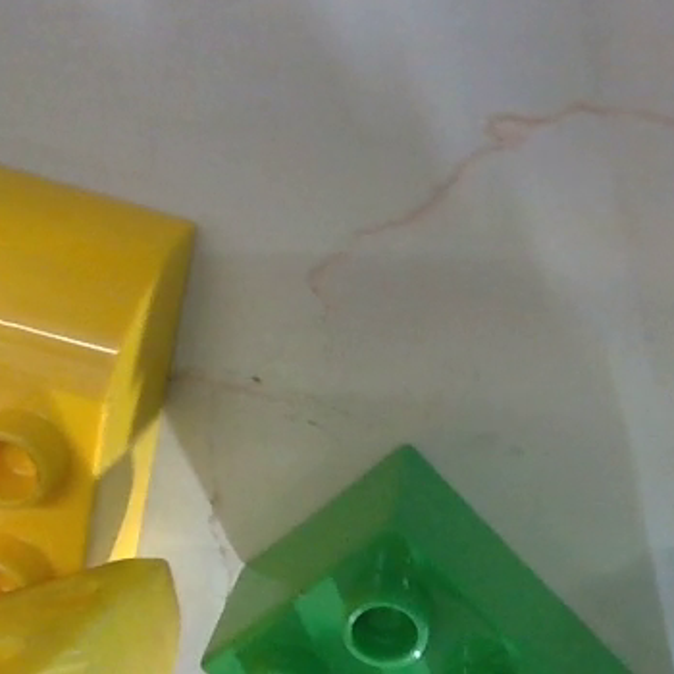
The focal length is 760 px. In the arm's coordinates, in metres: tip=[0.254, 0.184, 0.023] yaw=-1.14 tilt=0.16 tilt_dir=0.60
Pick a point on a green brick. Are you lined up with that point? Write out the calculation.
Green brick: at (388, 640)
Spot straight below the gripper: (448, 598)
Error right in the image ≈ -0.006 m
Error up in the image ≈ 0.007 m (as if seen from straight overhead; perspective puts the point's pixel below the landing spot)
Image right, in the arm's axes = (cos(yaw), sin(yaw)) = (cos(-1.14), sin(-1.14)) = (0.418, -0.909)
Image up, in the arm's axes = (-sin(yaw), cos(yaw)) = (0.909, 0.418)
Move = error right * image right + error up * image up = -0.006 * (0.418, -0.909) + 0.007 * (0.909, 0.418) = (0.004, 0.008) m
New position = tip + move = (0.254, 0.184) + (0.004, 0.008) = (0.258, 0.192) m
Distance to move = sqrt(0.004^2 + 0.008^2) = 0.009 m
Lined up (within 0.02 m)? 0.009 < 0.02, so yes
